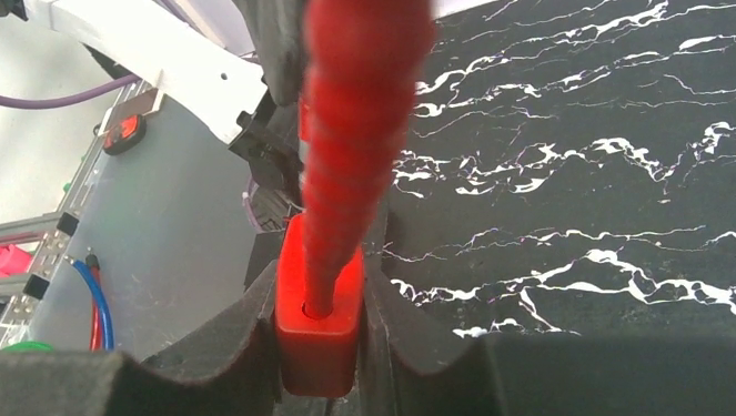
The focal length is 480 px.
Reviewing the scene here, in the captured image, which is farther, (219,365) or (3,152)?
(3,152)

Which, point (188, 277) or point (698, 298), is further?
point (188, 277)

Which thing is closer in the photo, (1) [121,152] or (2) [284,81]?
(2) [284,81]

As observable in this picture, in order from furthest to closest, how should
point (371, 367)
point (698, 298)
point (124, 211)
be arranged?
point (124, 211), point (698, 298), point (371, 367)

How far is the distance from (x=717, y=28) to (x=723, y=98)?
83 millimetres

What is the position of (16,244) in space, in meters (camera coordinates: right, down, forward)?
(-0.594, 0.062, 0.762)

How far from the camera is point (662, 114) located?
1.392 feet

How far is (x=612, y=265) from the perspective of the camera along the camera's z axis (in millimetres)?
375

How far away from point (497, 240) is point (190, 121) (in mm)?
539

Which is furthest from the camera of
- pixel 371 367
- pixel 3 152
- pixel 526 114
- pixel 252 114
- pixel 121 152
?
pixel 3 152

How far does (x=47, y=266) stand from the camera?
0.696 m

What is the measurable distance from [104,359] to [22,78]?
97.73 inches

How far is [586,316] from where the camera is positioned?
14.27 inches

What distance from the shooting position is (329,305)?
0.335 ft

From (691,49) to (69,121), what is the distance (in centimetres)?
233.5

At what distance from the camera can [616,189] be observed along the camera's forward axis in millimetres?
405

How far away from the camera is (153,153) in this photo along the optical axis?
0.745 meters

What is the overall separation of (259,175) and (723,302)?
37.2 cm

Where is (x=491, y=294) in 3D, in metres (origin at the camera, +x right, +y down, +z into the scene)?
(0.099, 0.070, 0.401)

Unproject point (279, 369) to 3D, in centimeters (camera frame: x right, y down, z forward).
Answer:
(-2.1, 3.7, 11.0)

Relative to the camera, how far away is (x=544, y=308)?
37.7 centimetres

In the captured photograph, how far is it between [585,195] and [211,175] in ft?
1.516

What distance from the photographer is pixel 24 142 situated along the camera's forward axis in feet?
6.356
